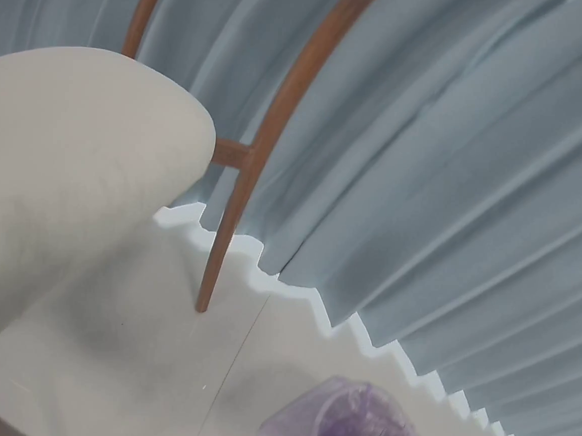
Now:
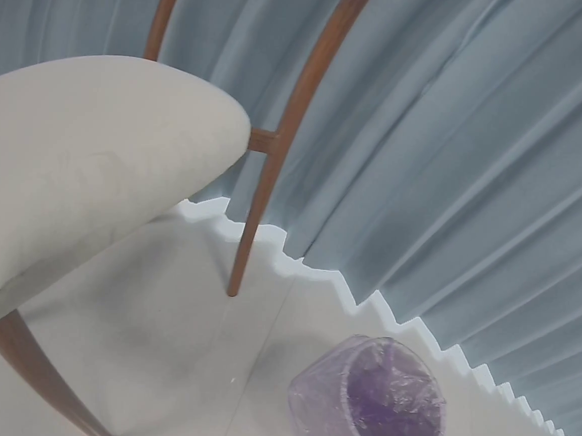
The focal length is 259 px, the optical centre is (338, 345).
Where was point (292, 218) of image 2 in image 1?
[270, 231]
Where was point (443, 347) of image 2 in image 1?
[419, 373]
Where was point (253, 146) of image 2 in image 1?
[223, 162]
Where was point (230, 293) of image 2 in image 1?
[199, 308]
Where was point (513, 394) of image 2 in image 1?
[488, 419]
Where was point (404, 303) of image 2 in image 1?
[383, 328]
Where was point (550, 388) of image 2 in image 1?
[527, 416]
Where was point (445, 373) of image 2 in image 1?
[419, 400]
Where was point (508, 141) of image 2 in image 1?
[506, 172]
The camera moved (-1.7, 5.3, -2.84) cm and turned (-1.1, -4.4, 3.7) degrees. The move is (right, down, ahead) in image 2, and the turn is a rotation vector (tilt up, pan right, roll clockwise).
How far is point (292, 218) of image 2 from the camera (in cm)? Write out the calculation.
Match in image 1: (270, 231)
Lens distortion: too large to triangulate
Depth ≈ 70.5 cm
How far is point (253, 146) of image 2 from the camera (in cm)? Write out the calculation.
Match in image 1: (223, 162)
Lens distortion: too large to triangulate
Depth ≈ 29.3 cm
